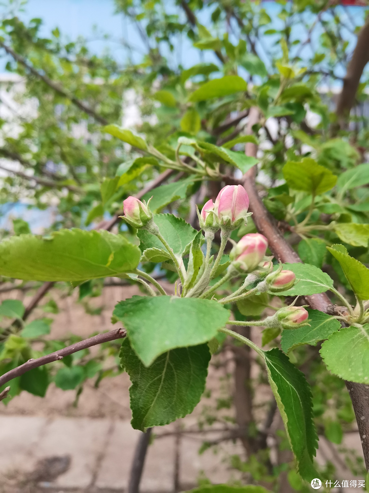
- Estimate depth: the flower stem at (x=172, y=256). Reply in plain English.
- Approximately 0.204m.
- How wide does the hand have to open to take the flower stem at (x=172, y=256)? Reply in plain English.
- About 0.002m.
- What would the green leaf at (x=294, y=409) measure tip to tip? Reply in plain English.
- 0.060m end to end.
